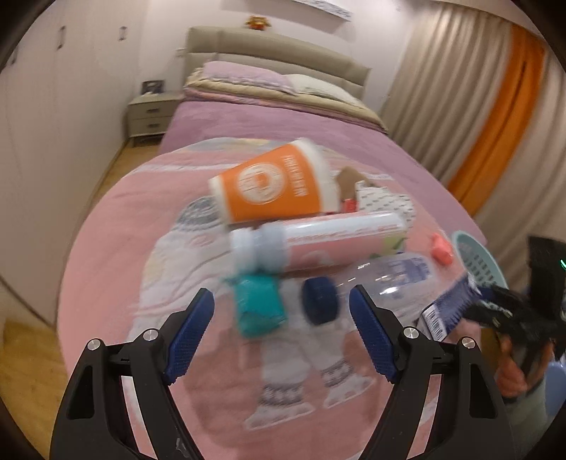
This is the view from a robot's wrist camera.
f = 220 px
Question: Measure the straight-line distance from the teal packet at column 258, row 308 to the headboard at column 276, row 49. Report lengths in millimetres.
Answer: approx 2146 mm

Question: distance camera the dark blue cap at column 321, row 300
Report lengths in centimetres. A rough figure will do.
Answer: Depth: 16 cm.

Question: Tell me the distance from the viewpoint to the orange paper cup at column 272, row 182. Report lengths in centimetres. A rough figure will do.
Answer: Roughly 20 cm from the viewpoint.

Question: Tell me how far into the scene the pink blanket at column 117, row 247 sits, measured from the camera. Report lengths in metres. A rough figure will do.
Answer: Looks like 0.17 m.

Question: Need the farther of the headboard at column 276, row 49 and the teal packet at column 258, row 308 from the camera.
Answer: The headboard is the farther one.

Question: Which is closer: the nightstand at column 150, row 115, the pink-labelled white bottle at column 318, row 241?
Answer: The pink-labelled white bottle, by the look of it.

